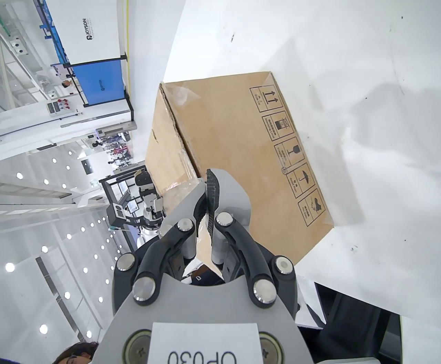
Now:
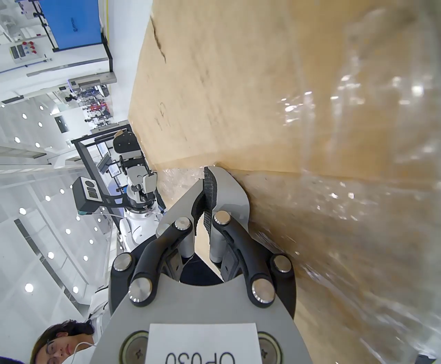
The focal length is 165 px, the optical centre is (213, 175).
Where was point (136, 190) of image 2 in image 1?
[149, 210]
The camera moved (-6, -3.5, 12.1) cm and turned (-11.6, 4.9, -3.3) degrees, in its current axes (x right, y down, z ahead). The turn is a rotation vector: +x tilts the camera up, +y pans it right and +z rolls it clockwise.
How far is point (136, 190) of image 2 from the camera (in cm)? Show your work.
In image 1: (149, 210)
Lens distortion: small
With the camera's turn undone = (149, 210) rotated by (11.6, -4.9, 3.3) degrees = (133, 173)
Disparity in y = 173 - 190 = -17 px
Pixels from centre = 173 - 175 = -2 px
Depth = (focal length * move down - pixels from centre * move ahead) / disparity = (165 * (-3.5) - (-2) * 12.1) / (-17) = (-577.5 - (-24.2)) / (-17) = -553.3 / (-17) = 32.5 cm
